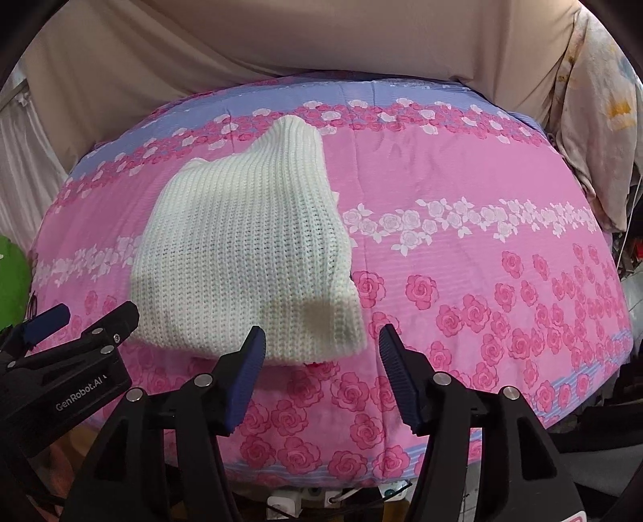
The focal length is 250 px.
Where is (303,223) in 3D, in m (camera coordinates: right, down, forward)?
(-0.015, -0.034, 0.185)

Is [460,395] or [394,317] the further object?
[394,317]

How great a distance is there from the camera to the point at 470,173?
1.062 ft

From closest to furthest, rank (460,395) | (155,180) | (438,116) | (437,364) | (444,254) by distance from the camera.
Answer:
(460,395), (437,364), (444,254), (155,180), (438,116)

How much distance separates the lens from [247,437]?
7.13 inches

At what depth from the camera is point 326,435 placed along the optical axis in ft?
0.600

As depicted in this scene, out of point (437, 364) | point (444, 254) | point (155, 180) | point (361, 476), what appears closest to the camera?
point (361, 476)

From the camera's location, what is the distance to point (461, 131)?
0.384m

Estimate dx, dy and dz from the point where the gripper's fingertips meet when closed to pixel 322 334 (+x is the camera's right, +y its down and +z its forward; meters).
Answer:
(-0.001, 0.009, 0.041)

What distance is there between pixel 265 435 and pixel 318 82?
2.319 feet

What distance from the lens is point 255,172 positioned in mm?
225

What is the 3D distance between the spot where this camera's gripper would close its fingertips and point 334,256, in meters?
0.061

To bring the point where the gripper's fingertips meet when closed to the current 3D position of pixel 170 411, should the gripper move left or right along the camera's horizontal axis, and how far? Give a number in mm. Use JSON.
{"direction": "left", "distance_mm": 52}

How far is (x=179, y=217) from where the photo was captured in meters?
0.209

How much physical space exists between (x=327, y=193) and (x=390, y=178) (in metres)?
0.158

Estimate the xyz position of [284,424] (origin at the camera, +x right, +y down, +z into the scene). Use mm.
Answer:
(-34, 137, 189)

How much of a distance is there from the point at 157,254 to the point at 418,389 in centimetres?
22.7

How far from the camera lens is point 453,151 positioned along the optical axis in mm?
351

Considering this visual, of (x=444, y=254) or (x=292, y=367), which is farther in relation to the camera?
(x=444, y=254)

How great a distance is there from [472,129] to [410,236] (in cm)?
35.1

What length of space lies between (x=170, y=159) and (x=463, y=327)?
1.765ft

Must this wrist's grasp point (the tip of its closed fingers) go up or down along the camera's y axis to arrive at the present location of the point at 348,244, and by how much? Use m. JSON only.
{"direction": "up", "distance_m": 0.054}

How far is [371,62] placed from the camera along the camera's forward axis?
451 mm

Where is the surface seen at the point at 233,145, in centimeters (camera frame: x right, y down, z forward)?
(-15.6, -21.8, 37.7)

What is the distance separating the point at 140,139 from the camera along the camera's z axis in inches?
17.54

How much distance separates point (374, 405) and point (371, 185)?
25.9 centimetres

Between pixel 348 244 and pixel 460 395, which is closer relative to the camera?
pixel 460 395
